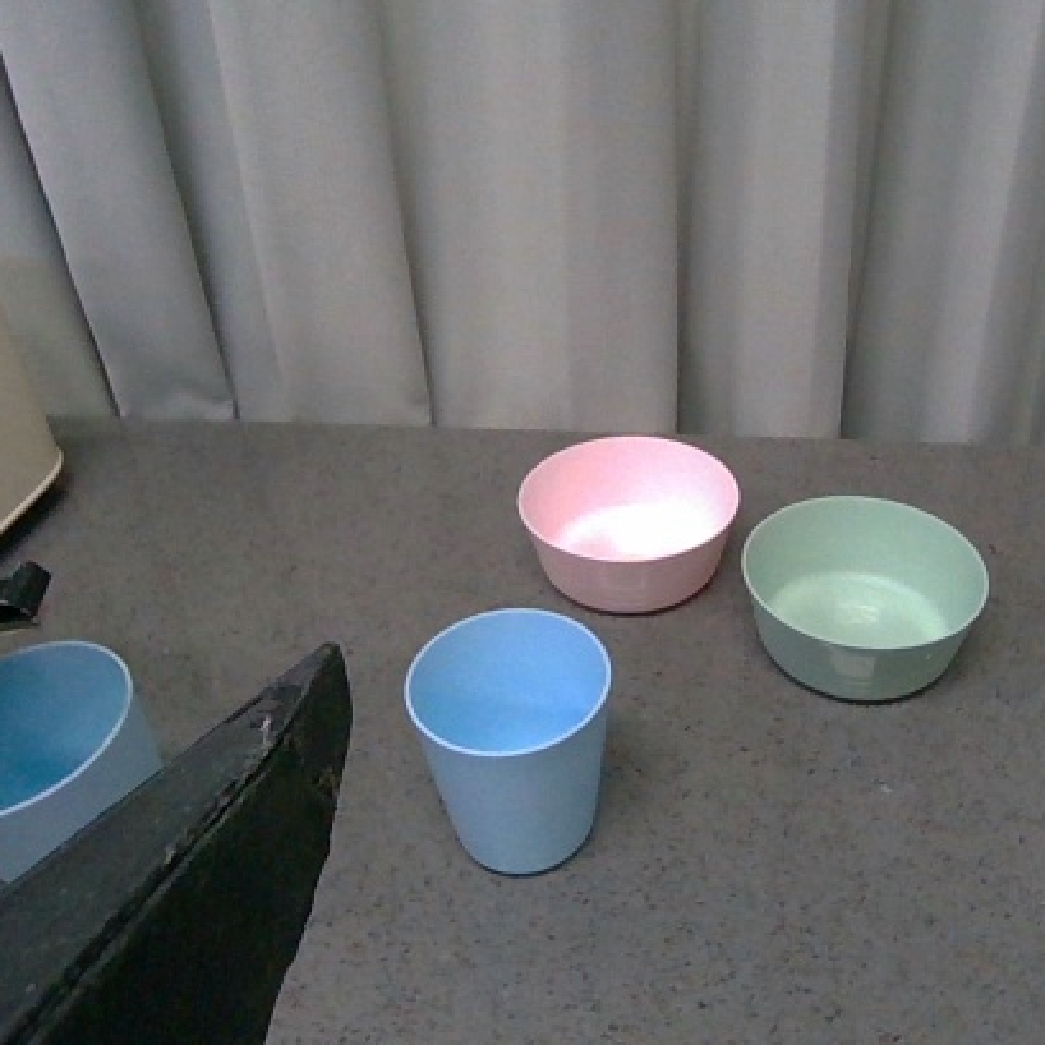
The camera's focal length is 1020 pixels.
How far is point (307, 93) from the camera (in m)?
0.58
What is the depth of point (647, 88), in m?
0.59
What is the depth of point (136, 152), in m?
0.61
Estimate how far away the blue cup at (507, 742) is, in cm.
39.2
